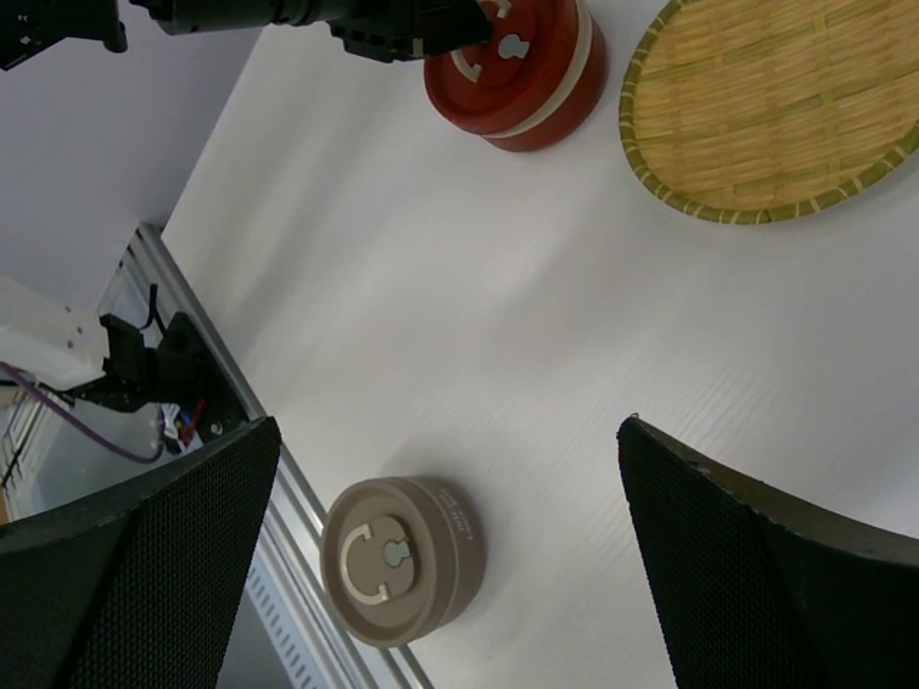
In gripper-forward terms, how far away is the tan round lid from the tips? (Unit: cm) No need to be exact. Reply in plain English.
Answer: The fingertips would come level with the tan round lid after a forward move of 6 centimeters.
Compared with the jaws, is the tan round lid on the left or the right? Reply in plain English.
Answer: From the hand's current position, the tan round lid is to the left.
is the woven yellow plate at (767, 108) left of the jaws
(Y/N)
Answer: N
How far should the end effector advance along its axis to be level with the woven yellow plate? (Unit: cm) No need to be exact. Reply in plain English.
Answer: Projected onto the approach axis, the distance from the fingertips to the woven yellow plate comes to 24 centimeters.
